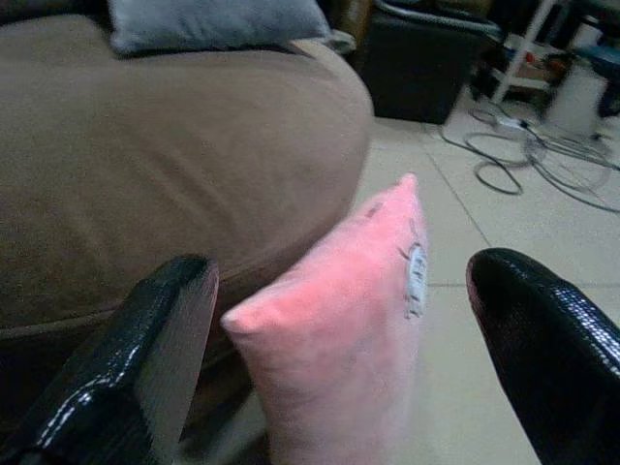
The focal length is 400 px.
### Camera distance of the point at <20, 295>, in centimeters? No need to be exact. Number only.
25

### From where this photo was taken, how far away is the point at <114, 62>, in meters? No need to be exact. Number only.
0.44

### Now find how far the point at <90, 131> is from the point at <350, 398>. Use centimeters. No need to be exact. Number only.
33

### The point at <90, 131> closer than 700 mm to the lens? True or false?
true

